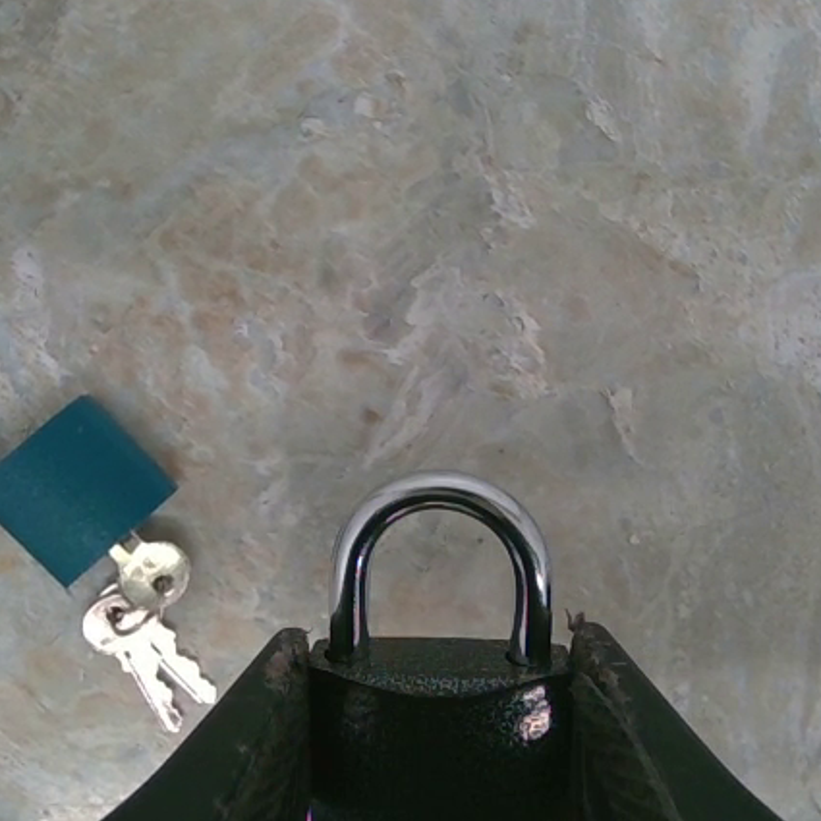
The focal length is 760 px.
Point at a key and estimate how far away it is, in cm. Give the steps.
Location: (122, 630)
Endpoints: (127, 673), (172, 634)
Apparent size = sqrt((172 - 127)^2 + (673 - 634)^2) = 60 px
True size: about 1.6 cm
Depth = focal length * true size / apparent size = 760 * 1.6 / 60 = 20.3 cm
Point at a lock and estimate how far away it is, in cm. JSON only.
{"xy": [74, 491], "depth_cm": 18.9}
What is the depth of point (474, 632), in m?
0.23
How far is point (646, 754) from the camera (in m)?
0.06
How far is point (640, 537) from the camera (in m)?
0.24
